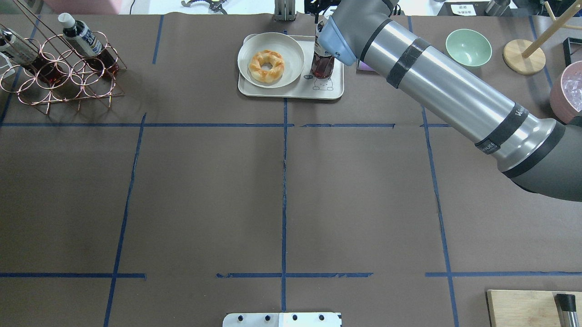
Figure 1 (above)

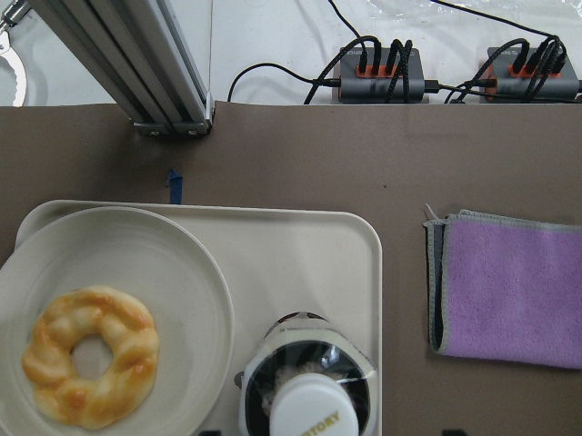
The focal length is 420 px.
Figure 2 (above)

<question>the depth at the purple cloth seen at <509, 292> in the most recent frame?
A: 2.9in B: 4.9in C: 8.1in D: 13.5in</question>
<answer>D</answer>
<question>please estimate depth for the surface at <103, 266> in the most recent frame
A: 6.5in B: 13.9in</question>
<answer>B</answer>
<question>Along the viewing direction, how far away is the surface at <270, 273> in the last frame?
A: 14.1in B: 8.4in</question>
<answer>A</answer>
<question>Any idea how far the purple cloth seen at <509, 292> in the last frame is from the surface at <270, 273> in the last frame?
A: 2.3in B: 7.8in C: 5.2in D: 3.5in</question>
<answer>B</answer>
